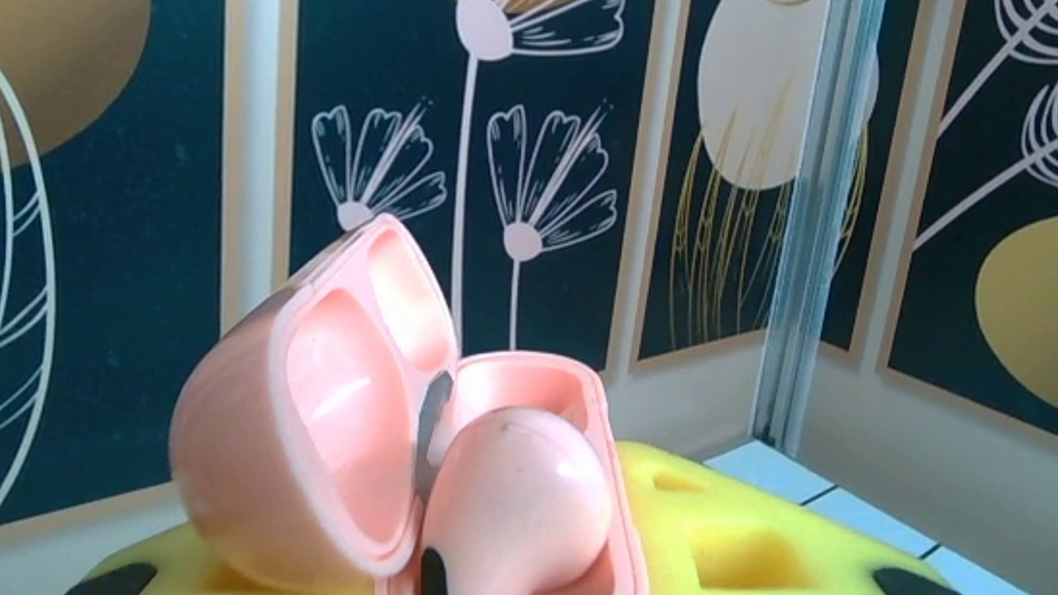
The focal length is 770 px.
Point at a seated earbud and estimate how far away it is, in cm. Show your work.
Location: (520, 503)
Edge pixels: (431, 498), (597, 554)
Apparent span = sqrt((597 - 431)^2 + (554 - 498)^2) = 175 px
Actual span: about 1.4 cm
Depth = focal length * actual span / apparent span = 770 * 1.4 / 175 = 6.2 cm
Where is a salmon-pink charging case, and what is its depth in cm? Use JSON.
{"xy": [298, 416], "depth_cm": 5.7}
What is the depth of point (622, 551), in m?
0.062
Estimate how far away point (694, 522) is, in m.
0.068
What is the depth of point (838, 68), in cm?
78.5
